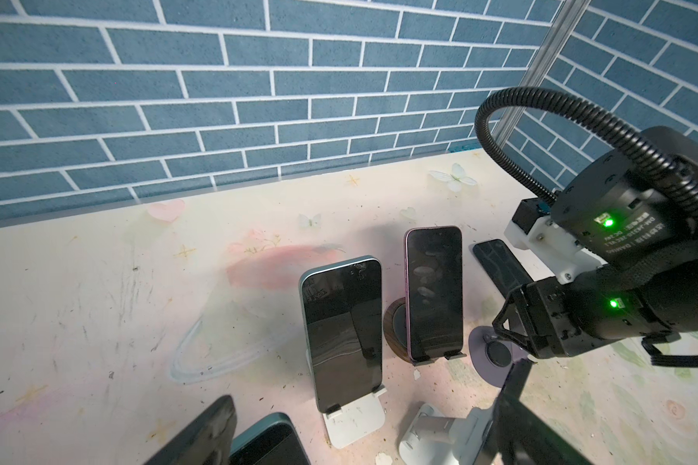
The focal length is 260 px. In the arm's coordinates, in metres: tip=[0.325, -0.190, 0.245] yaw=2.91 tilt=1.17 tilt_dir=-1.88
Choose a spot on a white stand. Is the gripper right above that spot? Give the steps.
White stand: at (358, 419)
Spot straight below the gripper: (323, 452)
Gap right in the picture: about 0.036 m
Gap up in the picture: about 0.028 m
Picture right, in the arm's axes = (cos(yaw), sin(yaw)) = (cos(2.91), sin(2.91)) = (-0.973, 0.230)
Picture up, in the arm's axes = (-sin(yaw), cos(yaw)) = (-0.230, -0.973)
Move = gap right * picture right + gap up * picture up = 0.036 * (-0.973, 0.230) + 0.028 * (-0.230, -0.973) = (-0.041, -0.019) m
Goal = tip + move = (0.325, -0.190) + (-0.041, -0.019) = (0.284, -0.209) m
Length of the move = sqrt((-0.041)^2 + (-0.019)^2) = 0.045 m
Lined up (within 0.02 m)? 0.045 >= 0.02, so no
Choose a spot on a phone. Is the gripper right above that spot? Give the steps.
Phone: at (339, 288)
Spot straight below the gripper: (323, 452)
Gap right in the picture: about -0.006 m, after correcting for the viewing angle (in raw pixels, the point is right of the landing spot)
Gap up in the picture: about 0.090 m
Picture right, in the arm's axes = (cos(yaw), sin(yaw)) = (cos(2.91), sin(2.91)) = (-0.973, 0.230)
Picture up, in the arm's axes = (-sin(yaw), cos(yaw)) = (-0.230, -0.973)
Move = gap right * picture right + gap up * picture up = -0.006 * (-0.973, 0.230) + 0.090 * (-0.230, -0.973) = (-0.015, -0.089) m
Goal = tip + move = (0.325, -0.190) + (-0.015, -0.089) = (0.310, -0.279) m
Length of the move = sqrt((-0.015)^2 + (-0.089)^2) = 0.090 m
Lined up (within 0.02 m)? 0.090 >= 0.02, so no
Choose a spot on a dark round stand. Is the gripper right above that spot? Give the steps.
Dark round stand: at (494, 354)
Spot straight below the gripper: (323, 452)
Gap right in the picture: about 0.225 m
Gap up in the picture: about 0.103 m
Picture right, in the arm's axes = (cos(yaw), sin(yaw)) = (cos(2.91), sin(2.91)) = (-0.973, 0.230)
Picture up, in the arm's axes = (-sin(yaw), cos(yaw)) = (-0.230, -0.973)
Move = gap right * picture right + gap up * picture up = 0.225 * (-0.973, 0.230) + 0.103 * (-0.230, -0.973) = (-0.243, -0.048) m
Goal = tip + move = (0.325, -0.190) + (-0.243, -0.048) = (0.082, -0.238) m
Length of the move = sqrt((-0.243)^2 + (-0.048)^2) = 0.248 m
Lined up (within 0.02 m)? 0.248 >= 0.02, so no
